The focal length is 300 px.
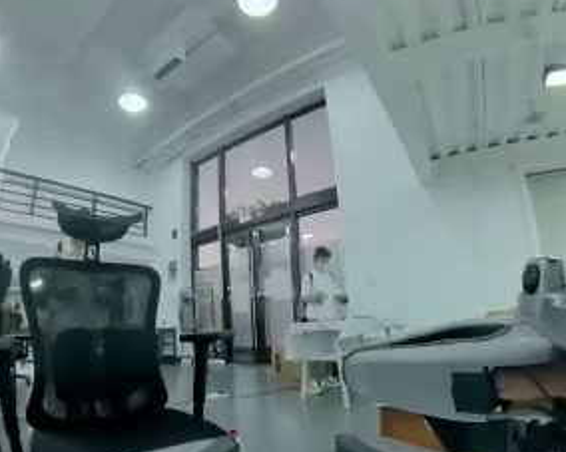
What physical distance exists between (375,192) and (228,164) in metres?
3.339

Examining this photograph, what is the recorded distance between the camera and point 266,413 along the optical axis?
7.156ft

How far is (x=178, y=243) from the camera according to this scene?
6.079 m

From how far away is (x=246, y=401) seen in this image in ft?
8.397

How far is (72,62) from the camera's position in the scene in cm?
450.5

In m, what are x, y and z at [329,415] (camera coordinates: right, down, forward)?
(0.378, 1.469, 2.029)

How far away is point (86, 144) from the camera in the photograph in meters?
5.869

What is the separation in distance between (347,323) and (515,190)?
266.8 centimetres

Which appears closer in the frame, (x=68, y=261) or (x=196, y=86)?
(x=68, y=261)

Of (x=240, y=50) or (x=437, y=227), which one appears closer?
(x=437, y=227)

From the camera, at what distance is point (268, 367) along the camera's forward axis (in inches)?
174.71

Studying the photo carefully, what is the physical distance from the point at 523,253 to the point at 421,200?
1.385 m

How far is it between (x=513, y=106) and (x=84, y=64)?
617.8cm

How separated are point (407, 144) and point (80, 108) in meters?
6.131

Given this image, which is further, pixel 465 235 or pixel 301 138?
pixel 301 138

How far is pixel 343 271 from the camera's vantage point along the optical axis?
4230mm

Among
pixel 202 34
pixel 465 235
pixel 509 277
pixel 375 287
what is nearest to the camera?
pixel 509 277

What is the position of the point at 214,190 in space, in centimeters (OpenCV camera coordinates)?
(-142.5, -77.3, 632.1)

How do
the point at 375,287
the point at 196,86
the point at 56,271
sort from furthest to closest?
the point at 196,86 > the point at 375,287 > the point at 56,271

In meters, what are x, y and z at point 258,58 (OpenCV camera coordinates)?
(-0.427, -2.974, 5.207)

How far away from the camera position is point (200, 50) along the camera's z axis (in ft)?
16.106

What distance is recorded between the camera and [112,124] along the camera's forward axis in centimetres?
611.1

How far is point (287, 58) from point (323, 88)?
804mm
